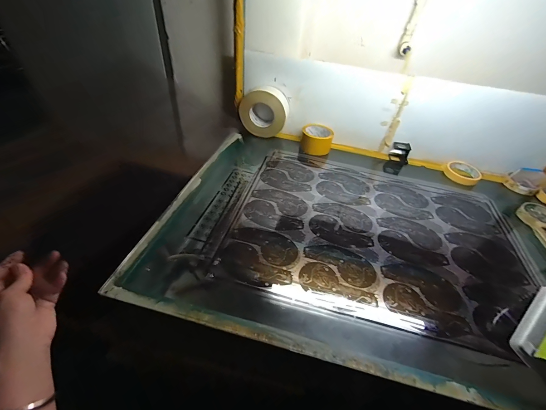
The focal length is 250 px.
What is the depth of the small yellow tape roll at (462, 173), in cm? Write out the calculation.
Endpoints: (443, 165), (480, 180)
True size ~ 11.3 cm
Apparent size = sqrt((480 - 443)**2 + (180 - 165)**2) = 40 px
Depth = focal length * true size / apparent size = 250 * 11.3 / 40 = 70.6 cm
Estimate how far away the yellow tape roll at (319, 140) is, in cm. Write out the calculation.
Endpoints: (300, 139), (332, 139)
True size ~ 9.7 cm
Apparent size = 332 - 300 = 32 px
Depth = focal length * true size / apparent size = 250 * 9.7 / 32 = 75.8 cm
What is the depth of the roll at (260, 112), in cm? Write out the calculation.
Endpoints: (264, 86), (264, 138)
True size ~ 15.8 cm
Apparent size = 138 - 86 = 52 px
Depth = focal length * true size / apparent size = 250 * 15.8 / 52 = 76.0 cm
